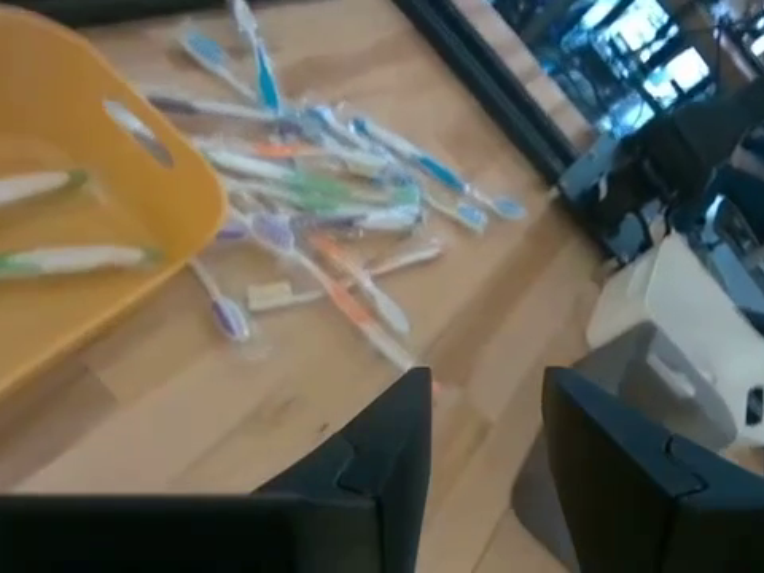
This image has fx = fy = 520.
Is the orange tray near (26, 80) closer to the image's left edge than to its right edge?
yes

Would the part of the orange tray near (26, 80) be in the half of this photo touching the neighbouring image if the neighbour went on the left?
yes

